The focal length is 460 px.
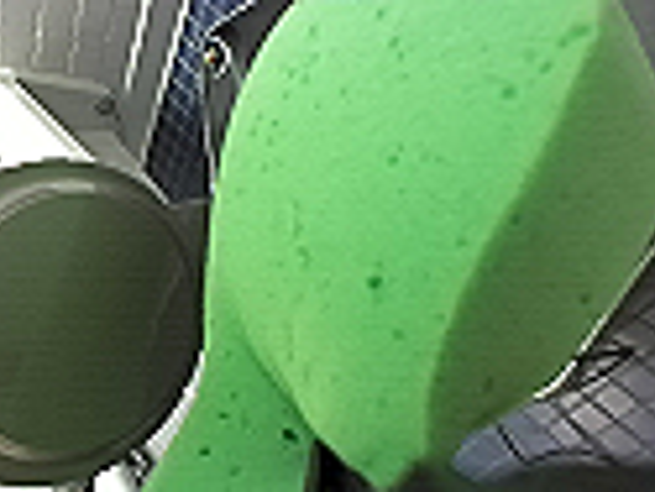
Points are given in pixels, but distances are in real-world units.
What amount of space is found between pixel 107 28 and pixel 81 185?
46.80 inches

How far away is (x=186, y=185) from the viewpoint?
4.166 ft

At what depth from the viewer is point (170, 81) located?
1196 millimetres

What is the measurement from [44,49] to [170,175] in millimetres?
438

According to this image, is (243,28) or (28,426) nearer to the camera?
(28,426)

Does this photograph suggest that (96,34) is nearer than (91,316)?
No

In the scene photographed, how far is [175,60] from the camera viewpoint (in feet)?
3.82

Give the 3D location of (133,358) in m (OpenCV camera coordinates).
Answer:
(-0.083, 0.048, 0.189)

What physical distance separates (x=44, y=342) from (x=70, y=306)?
16 millimetres

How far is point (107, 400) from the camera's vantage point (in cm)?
17.9

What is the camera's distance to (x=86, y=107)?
3.574 ft

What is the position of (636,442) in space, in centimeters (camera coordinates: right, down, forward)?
(49.0, 31.4, 77.7)

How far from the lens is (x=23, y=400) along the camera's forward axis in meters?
0.15

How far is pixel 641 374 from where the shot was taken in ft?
2.47

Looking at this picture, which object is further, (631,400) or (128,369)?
(631,400)

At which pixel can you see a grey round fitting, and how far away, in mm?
(49, 316), 155 mm

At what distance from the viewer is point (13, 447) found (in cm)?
14.5

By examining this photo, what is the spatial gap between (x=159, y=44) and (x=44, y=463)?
124.6cm

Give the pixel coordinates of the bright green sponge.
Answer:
(432, 222)
